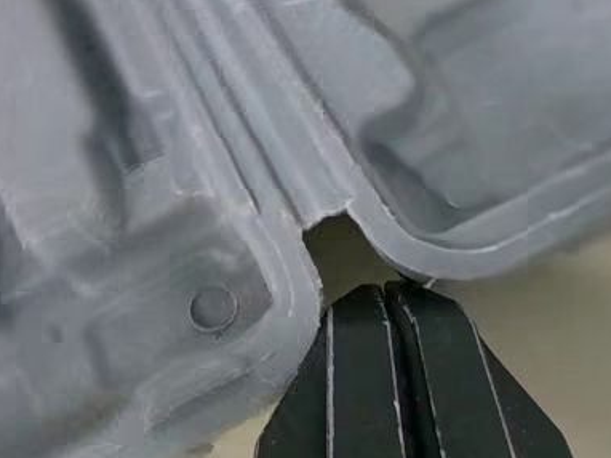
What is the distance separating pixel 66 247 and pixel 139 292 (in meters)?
0.014

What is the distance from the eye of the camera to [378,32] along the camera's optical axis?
10.7 cm

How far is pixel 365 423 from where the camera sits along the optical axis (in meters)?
0.063

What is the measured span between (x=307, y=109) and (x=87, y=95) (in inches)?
1.59

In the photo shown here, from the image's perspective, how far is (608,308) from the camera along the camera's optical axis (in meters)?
0.100

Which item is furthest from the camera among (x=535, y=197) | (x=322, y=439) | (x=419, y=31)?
(x=419, y=31)

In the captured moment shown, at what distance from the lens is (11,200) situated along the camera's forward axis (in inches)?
4.26

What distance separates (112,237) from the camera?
105 millimetres

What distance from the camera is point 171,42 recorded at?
111 millimetres

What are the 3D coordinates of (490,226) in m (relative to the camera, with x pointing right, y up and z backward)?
(0.027, 0.000, -0.090)

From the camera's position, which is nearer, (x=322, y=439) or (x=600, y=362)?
(x=322, y=439)

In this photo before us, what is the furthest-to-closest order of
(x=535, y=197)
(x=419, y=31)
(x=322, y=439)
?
1. (x=419, y=31)
2. (x=535, y=197)
3. (x=322, y=439)

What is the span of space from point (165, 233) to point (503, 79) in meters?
0.063

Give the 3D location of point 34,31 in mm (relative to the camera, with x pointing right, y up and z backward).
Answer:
(-50, 36, -118)

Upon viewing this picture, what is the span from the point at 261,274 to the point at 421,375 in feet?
0.104

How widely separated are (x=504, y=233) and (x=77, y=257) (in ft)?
0.226

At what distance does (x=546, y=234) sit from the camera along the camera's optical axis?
8.9cm

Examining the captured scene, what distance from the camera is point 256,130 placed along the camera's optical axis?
10.0 centimetres

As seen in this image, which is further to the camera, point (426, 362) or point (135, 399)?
point (135, 399)

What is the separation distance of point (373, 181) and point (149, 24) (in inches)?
2.05

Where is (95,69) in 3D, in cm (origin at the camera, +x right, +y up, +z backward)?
(-3.7, 2.8, -11.3)

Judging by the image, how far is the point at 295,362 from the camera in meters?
0.085
